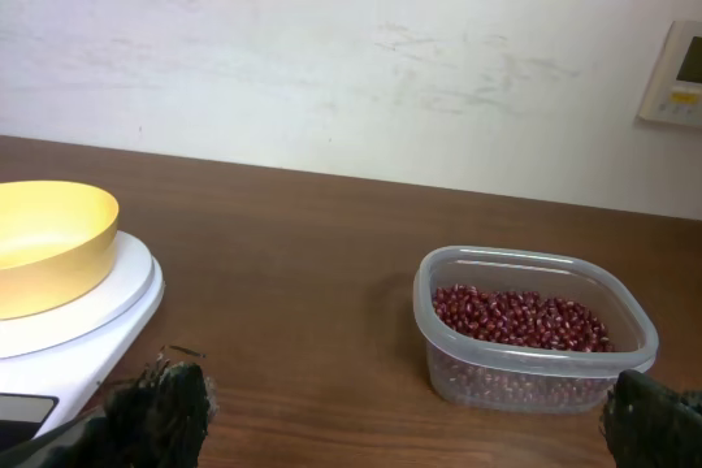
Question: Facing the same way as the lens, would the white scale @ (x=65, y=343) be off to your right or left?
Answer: Left

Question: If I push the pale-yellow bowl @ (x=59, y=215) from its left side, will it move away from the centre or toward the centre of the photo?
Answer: Toward the centre

